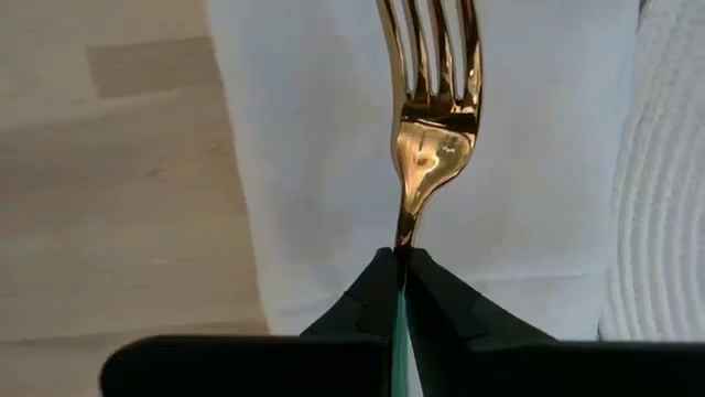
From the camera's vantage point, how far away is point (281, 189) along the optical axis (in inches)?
4.80

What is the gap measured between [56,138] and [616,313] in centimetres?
22.0

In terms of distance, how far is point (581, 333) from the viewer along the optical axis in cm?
14.5

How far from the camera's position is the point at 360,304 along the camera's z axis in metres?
0.066

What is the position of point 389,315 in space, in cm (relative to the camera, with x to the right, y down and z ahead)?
(0.6, 2.0, 6.2)

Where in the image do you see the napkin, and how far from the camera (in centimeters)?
(318, 165), 11.9 centimeters

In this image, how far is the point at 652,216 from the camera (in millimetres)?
131

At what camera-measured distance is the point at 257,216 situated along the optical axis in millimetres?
127

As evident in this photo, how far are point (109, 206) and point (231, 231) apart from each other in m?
0.045

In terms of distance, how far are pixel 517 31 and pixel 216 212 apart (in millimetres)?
114

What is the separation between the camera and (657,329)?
147 mm

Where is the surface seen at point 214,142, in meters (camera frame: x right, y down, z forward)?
(-0.047, -0.020, 0.119)

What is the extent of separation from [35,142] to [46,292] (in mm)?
60

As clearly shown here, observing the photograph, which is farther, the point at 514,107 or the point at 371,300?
the point at 514,107

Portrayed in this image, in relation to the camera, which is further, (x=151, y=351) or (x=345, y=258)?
(x=345, y=258)

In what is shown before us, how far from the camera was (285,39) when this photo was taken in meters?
0.108

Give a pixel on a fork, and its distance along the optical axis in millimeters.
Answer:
(435, 122), 100 millimeters

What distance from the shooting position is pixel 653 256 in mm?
136

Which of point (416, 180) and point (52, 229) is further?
point (52, 229)
